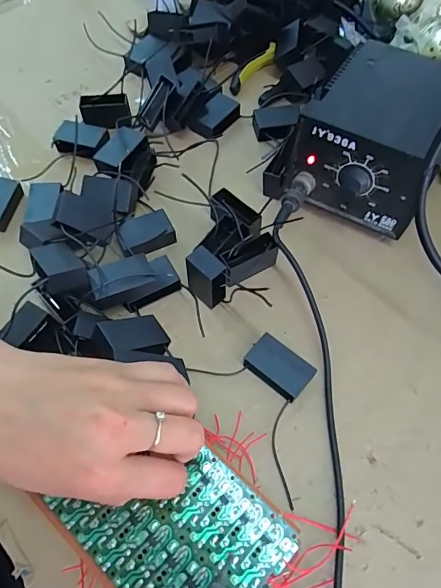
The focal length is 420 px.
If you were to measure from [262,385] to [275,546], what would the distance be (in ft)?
0.37

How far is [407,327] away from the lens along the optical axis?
349 mm

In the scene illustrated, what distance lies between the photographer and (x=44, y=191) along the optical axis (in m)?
0.40

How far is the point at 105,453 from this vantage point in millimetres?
189

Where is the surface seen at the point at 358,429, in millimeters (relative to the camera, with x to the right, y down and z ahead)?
(101, 100, 305)

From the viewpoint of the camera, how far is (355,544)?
268 mm

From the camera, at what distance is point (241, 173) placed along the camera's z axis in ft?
1.40

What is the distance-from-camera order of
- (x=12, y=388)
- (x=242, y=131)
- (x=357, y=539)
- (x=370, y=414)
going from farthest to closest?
(x=242, y=131)
(x=370, y=414)
(x=357, y=539)
(x=12, y=388)

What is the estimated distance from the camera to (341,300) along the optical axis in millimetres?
359

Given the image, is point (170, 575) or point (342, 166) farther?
point (342, 166)

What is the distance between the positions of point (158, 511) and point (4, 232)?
0.29 metres

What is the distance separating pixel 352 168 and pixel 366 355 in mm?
151

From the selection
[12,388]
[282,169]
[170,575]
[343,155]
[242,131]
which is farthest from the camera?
[242,131]

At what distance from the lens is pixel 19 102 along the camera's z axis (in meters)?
0.50

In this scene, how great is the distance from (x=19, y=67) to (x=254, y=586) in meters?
0.57

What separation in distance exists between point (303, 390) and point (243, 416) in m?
0.05

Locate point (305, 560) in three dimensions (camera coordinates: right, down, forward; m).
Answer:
(0.053, 0.167, 0.254)

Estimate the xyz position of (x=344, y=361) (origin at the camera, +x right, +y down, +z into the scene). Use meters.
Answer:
(0.099, 0.054, 0.332)

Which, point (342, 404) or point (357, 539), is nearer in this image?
point (357, 539)

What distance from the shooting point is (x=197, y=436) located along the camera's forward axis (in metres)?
0.21

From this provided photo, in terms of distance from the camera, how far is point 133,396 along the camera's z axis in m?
0.21

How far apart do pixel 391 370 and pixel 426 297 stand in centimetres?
7.7

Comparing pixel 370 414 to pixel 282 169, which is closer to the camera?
pixel 370 414
